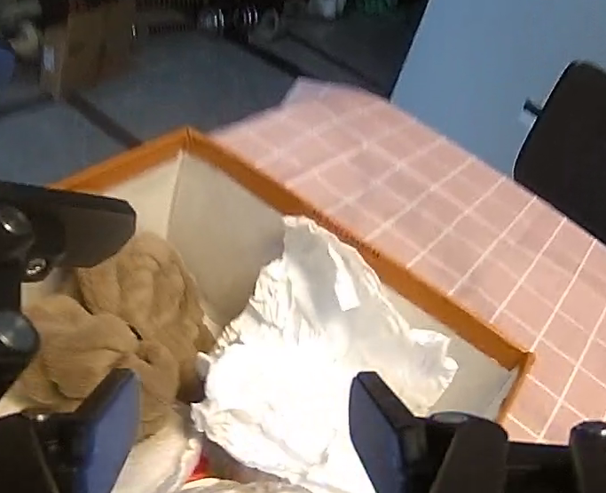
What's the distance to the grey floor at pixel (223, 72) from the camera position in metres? 2.24 m.
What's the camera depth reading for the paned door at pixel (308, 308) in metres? Paned door not found.
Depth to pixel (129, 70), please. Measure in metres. 2.09 m.
